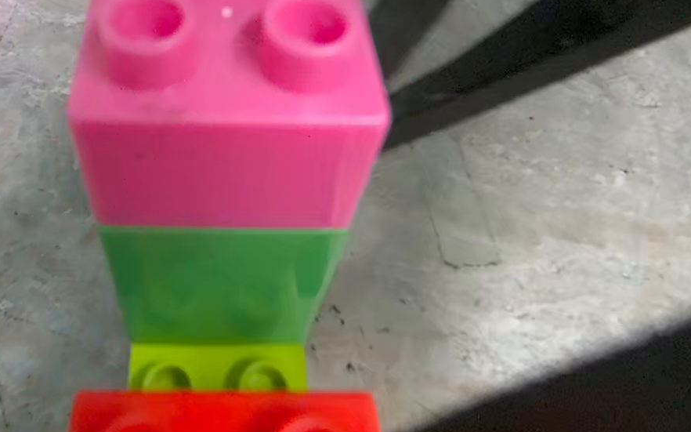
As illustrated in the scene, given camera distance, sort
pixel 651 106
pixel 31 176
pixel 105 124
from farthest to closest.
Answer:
1. pixel 651 106
2. pixel 31 176
3. pixel 105 124

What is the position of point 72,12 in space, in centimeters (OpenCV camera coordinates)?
(-12.4, -8.7, 21.2)

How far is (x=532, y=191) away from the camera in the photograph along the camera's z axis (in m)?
0.206

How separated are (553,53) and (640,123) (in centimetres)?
13.0

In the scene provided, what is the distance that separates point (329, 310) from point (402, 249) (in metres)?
0.032

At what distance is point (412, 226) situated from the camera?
0.188 meters

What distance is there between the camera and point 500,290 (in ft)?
0.599

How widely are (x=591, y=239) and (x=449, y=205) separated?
0.148 ft

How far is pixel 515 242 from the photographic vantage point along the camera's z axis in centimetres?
19.3

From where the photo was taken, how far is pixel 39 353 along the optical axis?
0.141m

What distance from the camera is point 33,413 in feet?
0.438

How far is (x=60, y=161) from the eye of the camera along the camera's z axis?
0.568 feet

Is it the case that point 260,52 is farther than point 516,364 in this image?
No

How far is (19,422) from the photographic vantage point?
5.18 inches

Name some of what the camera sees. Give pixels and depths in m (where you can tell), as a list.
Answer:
- green brick (219, 287)
- pink brick (227, 67): 0.049 m
- lime brick (215, 365)

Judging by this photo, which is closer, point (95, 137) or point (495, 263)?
point (95, 137)

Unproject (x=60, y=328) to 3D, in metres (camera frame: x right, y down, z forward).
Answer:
(-0.083, 0.032, 0.145)

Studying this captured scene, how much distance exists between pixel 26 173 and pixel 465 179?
157mm
